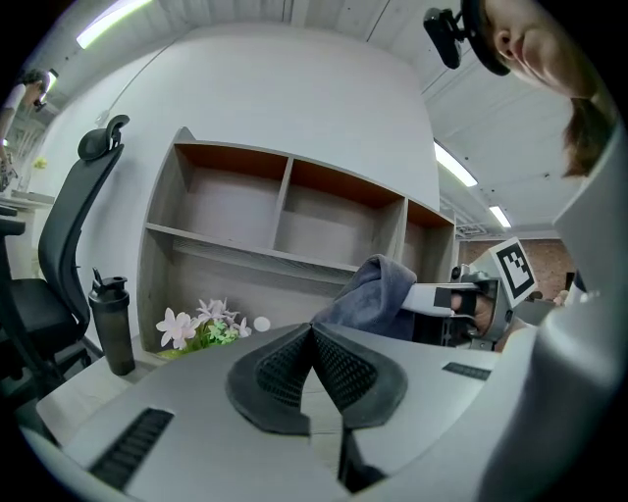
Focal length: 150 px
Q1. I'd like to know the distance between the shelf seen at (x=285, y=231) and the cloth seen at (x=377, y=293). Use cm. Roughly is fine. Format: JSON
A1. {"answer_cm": 33}

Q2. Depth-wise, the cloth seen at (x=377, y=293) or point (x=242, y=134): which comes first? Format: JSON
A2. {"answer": "cloth seen at (x=377, y=293)"}

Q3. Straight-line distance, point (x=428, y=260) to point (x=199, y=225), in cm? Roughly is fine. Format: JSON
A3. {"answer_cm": 79}

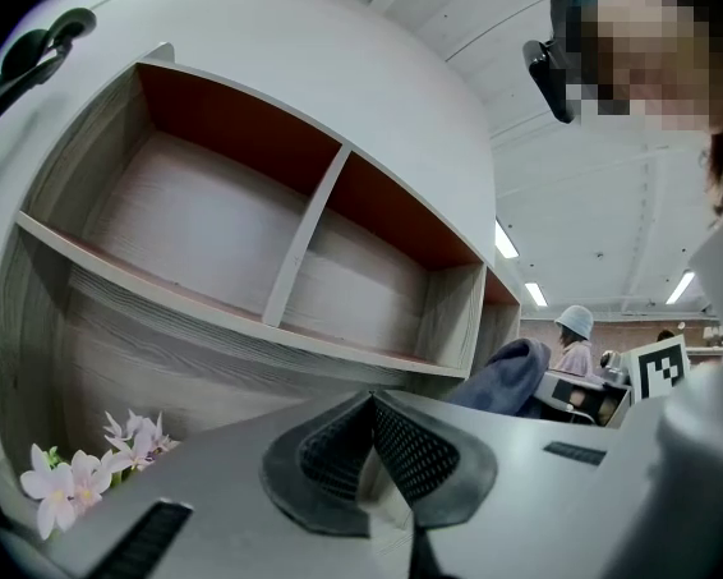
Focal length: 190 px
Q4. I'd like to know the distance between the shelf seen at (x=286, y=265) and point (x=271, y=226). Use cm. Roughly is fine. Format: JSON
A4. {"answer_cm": 16}

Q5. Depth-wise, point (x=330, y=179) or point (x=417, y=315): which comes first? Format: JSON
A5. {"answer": "point (x=330, y=179)"}

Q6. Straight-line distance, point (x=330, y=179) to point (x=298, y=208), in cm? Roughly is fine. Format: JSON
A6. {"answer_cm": 14}

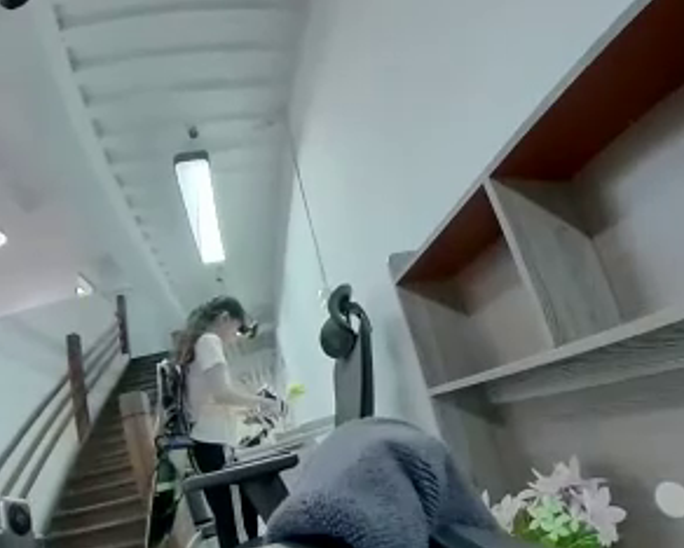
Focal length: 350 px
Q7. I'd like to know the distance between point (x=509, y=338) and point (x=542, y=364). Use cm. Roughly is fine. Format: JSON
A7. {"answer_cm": 24}

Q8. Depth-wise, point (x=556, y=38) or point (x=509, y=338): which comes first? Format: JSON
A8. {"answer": "point (x=556, y=38)"}

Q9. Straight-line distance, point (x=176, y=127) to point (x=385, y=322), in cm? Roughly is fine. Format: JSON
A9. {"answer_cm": 186}

